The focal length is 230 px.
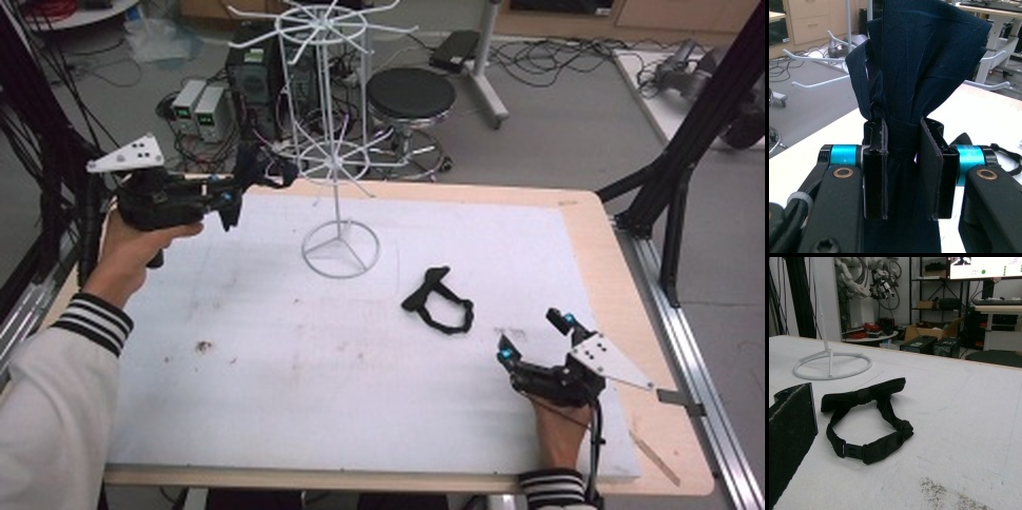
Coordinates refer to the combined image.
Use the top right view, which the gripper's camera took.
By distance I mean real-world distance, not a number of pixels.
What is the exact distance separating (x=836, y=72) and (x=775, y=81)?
0.571m

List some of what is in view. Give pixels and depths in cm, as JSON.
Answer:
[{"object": "cloth", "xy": [920, 63], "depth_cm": 9.4}]

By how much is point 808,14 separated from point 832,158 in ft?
9.519

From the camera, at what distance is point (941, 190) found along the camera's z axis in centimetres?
7.8

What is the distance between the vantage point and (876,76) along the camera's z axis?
4.09 inches

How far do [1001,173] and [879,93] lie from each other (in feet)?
0.183

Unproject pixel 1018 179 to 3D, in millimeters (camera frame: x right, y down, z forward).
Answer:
(206, 90, 398)

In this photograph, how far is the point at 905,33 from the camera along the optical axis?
9.1 cm

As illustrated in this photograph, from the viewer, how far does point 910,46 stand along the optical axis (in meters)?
0.092

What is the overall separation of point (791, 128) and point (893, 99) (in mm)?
1540

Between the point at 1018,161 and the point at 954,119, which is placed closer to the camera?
the point at 1018,161

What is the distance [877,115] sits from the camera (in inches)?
4.11

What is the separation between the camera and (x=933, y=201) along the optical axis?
8.2 centimetres

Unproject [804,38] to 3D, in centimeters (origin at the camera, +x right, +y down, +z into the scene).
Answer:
(-106.2, -102.5, 258.6)

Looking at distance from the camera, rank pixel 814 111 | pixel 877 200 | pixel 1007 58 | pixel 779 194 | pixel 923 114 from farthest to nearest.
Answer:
pixel 1007 58 > pixel 814 111 > pixel 779 194 > pixel 923 114 > pixel 877 200

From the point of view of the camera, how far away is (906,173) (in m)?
0.097

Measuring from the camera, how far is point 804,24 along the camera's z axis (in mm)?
2516

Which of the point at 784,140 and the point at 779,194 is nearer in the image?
the point at 779,194
